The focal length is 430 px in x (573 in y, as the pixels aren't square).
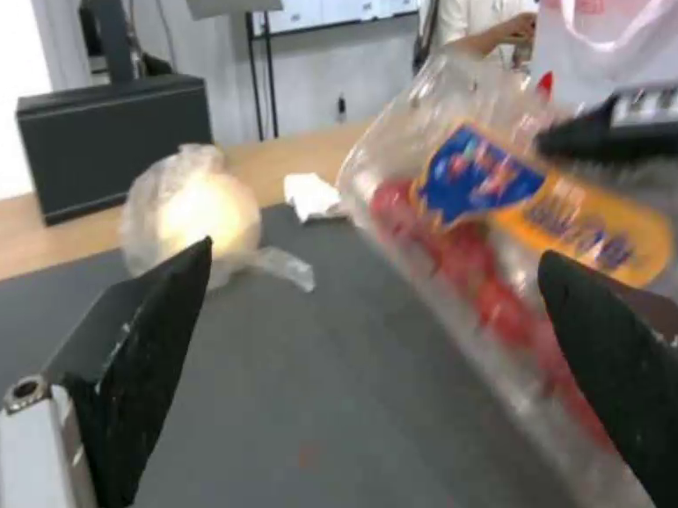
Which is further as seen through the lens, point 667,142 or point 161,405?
point 667,142

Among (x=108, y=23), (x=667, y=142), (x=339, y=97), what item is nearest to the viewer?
(x=667, y=142)

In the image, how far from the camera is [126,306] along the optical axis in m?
0.09

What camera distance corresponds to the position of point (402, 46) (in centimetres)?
321.9

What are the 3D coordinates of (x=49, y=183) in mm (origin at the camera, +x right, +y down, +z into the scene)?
(-309, -57, 453)

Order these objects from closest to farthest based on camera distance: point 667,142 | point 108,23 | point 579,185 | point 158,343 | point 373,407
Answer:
point 158,343, point 667,142, point 579,185, point 373,407, point 108,23

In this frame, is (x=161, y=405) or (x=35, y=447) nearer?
(x=35, y=447)

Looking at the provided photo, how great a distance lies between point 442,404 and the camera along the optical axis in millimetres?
219

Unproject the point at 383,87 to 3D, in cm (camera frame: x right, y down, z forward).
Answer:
(34.1, -94.4, 324.5)

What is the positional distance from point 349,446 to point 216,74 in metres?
2.73

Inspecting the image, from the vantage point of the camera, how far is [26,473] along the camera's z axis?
6.2cm

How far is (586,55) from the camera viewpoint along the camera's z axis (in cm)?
35.9

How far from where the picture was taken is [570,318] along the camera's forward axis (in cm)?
11.4

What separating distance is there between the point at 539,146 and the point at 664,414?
0.13 metres

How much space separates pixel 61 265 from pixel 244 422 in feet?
0.87

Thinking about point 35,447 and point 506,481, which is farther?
point 506,481

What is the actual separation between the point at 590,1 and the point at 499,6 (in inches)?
74.11

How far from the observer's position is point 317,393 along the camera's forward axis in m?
0.23

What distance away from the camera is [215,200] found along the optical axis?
31.1cm

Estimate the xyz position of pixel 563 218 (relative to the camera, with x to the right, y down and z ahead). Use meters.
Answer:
(0.091, -0.011, 0.171)

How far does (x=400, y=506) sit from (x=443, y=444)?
0.04 meters

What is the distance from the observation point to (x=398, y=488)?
0.602ft
